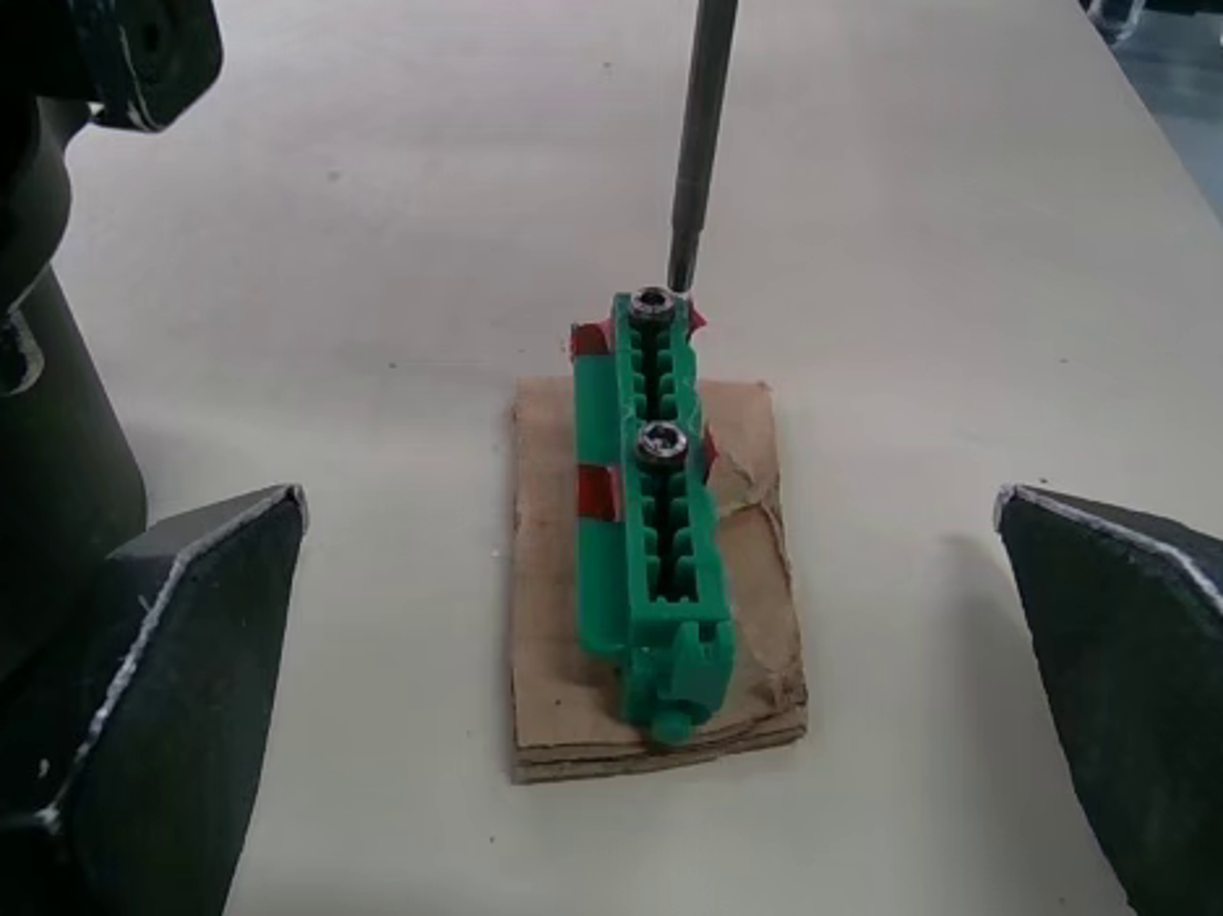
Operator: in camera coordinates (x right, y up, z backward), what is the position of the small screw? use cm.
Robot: 0.8, -0.1, -9.0
